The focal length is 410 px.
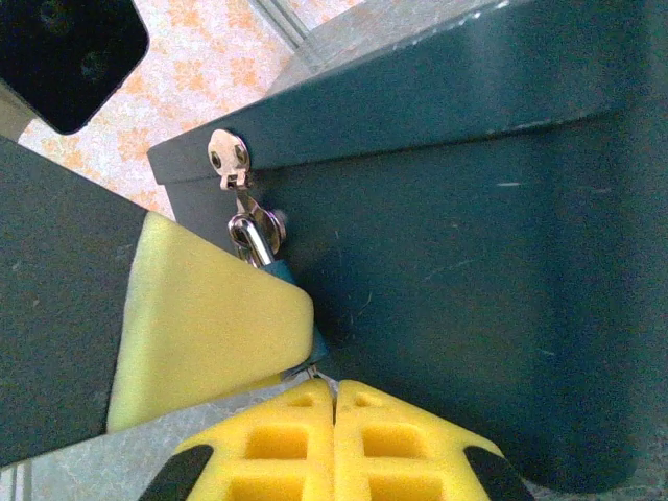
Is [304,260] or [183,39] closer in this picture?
[304,260]

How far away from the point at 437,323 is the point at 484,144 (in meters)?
0.033

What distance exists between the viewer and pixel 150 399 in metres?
0.064

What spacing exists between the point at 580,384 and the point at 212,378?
0.059m

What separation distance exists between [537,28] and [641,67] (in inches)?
0.52

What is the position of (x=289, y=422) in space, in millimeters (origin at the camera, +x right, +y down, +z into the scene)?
(-9, 31, 72)

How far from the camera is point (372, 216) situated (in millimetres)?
77

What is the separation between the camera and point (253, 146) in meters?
0.097

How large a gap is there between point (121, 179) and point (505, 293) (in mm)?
654

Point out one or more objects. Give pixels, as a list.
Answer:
- padlock [282,275]
- key [315,370]

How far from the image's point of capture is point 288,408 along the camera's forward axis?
7.7 centimetres

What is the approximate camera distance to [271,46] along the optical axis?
28.32 inches

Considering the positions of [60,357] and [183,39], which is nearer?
[60,357]

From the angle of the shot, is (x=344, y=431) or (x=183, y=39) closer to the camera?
(x=344, y=431)

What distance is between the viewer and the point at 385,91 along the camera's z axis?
62 millimetres

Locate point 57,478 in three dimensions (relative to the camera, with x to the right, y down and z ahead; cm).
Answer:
(-26.1, 21.6, 37.7)

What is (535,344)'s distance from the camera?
6.1 cm

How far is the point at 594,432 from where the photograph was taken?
63 millimetres
